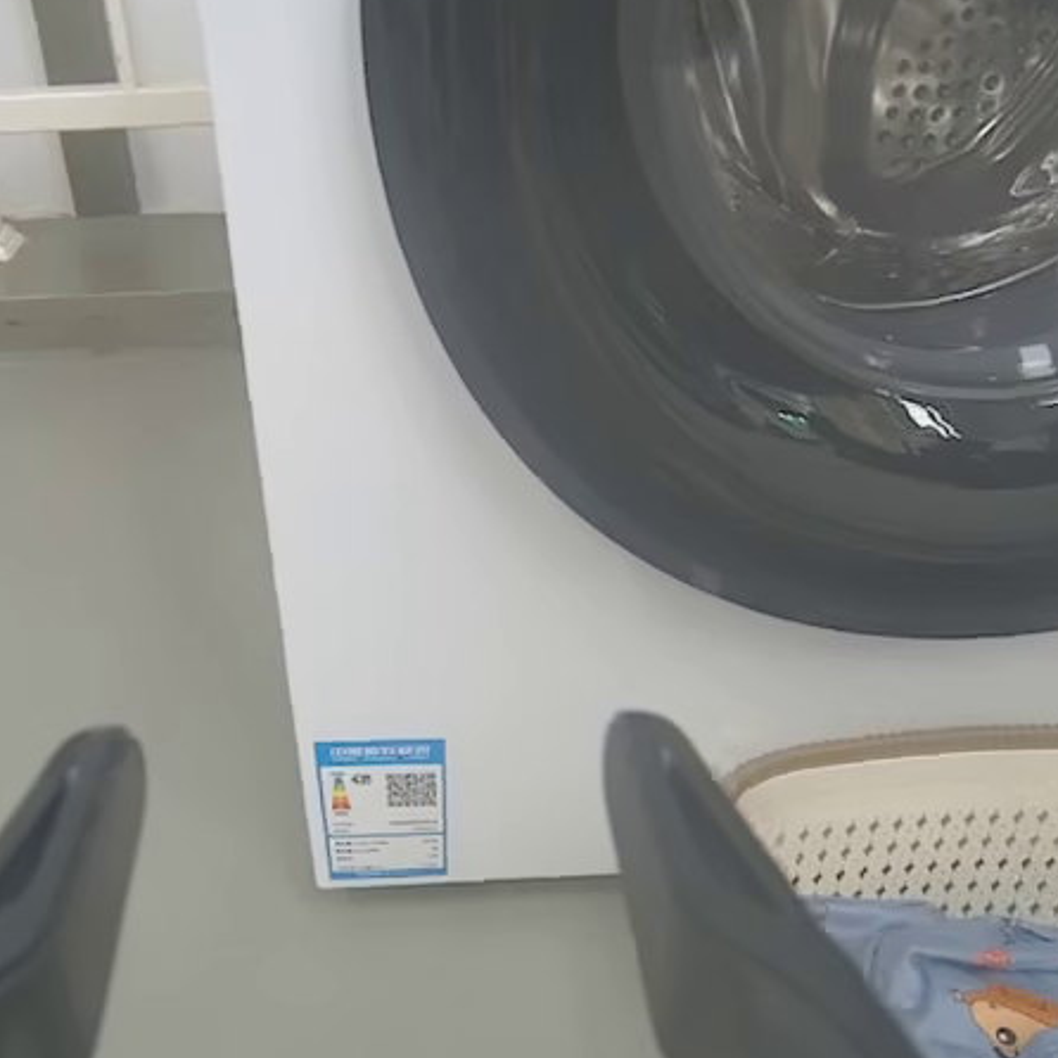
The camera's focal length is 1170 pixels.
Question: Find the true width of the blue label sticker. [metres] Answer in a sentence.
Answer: The blue label sticker has a width of 0.059m.

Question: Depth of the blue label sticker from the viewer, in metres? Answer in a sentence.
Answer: The blue label sticker appears at a camera distance of 0.566m.

